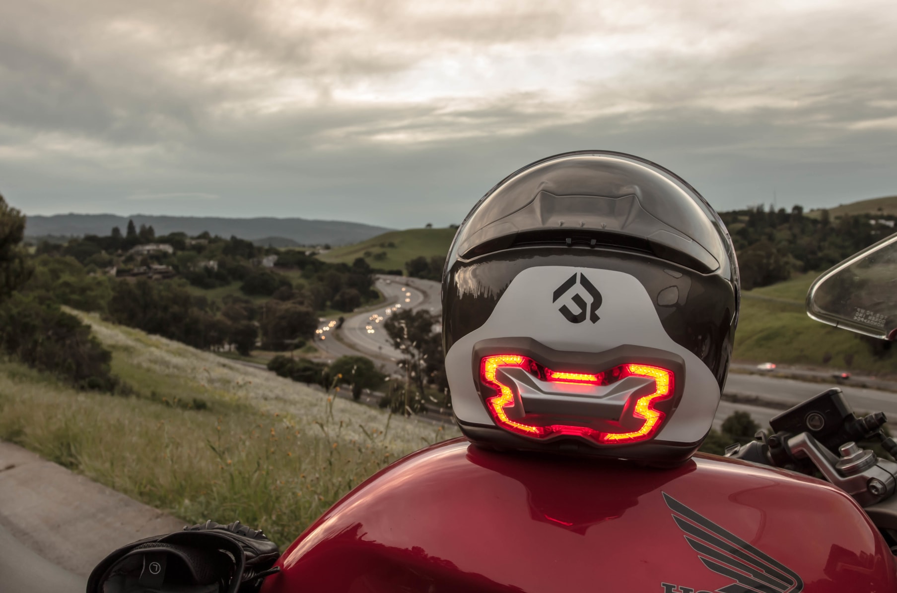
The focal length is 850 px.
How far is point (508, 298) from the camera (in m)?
0.752
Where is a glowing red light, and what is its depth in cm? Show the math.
Location: (586, 379)
Opposite edges: (480, 377), (668, 397)
Span in the image = sqrt((668 - 480)^2 + (397 - 377)^2) = 189 px
Physical span: about 15.9 cm
Distance = focal length * physical span / span in the image = 850 * 15.9 / 189 = 71.5 cm
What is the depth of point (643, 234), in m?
0.750
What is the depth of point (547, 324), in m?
0.724
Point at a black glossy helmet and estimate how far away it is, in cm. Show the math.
Location: (590, 309)
Opposite edges: (569, 451), (614, 153)
Span in the image = sqrt((614 - 569)^2 + (451 - 153)^2) = 301 px
Physical span: about 26.6 cm
Distance = focal length * physical span / span in the image = 850 * 26.6 / 301 = 75.1 cm
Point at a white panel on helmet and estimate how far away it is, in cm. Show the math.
Location: (583, 336)
Opposite edges: (489, 320), (712, 374)
Span in the image = sqrt((712 - 489)^2 + (374 - 320)^2) = 229 px
Physical span: about 19.9 cm
Distance = focal length * physical span / span in the image = 850 * 19.9 / 229 = 73.9 cm
